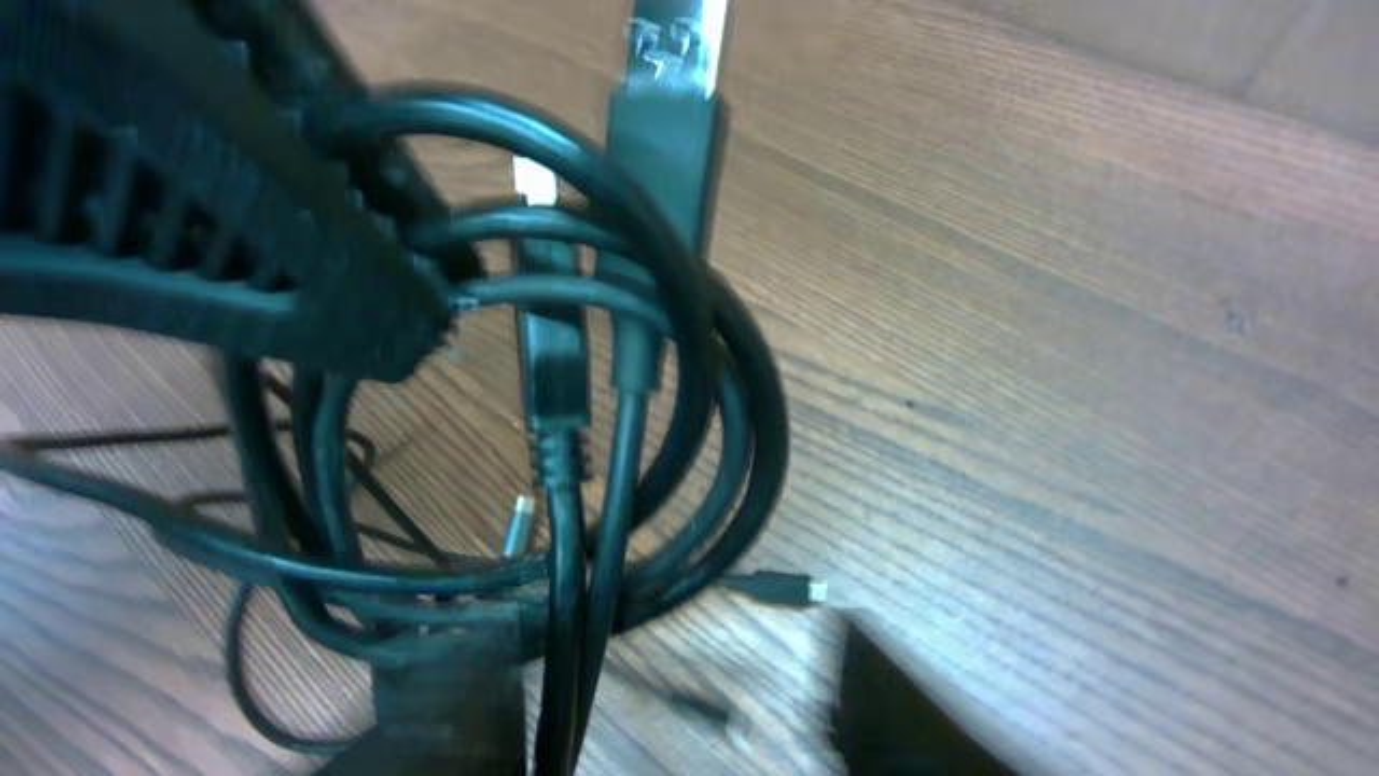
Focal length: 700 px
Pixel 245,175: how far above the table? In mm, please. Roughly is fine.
258
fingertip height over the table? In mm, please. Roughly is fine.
201
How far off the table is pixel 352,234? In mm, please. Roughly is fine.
249
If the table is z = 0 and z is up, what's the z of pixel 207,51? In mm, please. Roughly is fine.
265
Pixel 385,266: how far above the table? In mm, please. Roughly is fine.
245
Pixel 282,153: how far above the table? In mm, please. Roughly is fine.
257
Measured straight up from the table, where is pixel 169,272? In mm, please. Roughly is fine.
248
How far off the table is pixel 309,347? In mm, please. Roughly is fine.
238
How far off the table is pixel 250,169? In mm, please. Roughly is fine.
258
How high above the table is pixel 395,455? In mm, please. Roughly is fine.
0
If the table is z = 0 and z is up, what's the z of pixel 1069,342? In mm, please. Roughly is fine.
0
